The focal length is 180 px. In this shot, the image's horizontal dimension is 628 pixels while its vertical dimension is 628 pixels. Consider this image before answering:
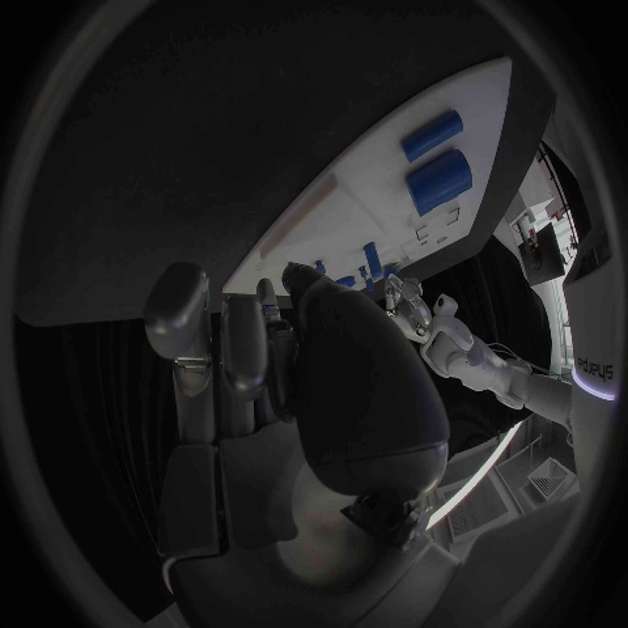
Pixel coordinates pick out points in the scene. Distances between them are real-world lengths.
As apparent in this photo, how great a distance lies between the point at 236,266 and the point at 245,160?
13.6 centimetres

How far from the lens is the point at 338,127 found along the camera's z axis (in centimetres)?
9.7

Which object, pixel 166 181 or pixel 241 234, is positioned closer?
pixel 166 181

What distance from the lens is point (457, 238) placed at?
1.006ft

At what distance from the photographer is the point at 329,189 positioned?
0.13 metres

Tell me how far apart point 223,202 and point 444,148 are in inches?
8.05

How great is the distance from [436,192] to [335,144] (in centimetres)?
10.0

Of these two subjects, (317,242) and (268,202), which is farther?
(317,242)

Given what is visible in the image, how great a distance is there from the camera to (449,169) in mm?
110

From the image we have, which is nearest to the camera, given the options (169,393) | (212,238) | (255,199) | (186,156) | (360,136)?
(186,156)

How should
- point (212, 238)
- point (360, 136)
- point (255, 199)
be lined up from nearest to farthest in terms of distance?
point (360, 136) → point (255, 199) → point (212, 238)

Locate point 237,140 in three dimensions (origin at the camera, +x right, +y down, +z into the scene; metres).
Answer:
(-0.047, -0.090, 0.088)

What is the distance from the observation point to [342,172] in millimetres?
125

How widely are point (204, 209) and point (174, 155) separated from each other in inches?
2.01

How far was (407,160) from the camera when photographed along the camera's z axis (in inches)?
4.64

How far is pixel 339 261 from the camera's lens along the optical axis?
25.0 centimetres

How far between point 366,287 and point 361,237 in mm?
237

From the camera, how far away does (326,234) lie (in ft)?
0.59

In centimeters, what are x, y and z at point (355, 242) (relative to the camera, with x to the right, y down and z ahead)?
(5.8, -7.2, 21.2)

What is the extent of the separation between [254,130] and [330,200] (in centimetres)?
7.4

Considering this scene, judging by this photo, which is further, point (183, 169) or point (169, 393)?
point (169, 393)

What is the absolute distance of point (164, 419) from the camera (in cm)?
70.0

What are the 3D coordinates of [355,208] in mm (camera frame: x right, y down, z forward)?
(44, -79, 152)
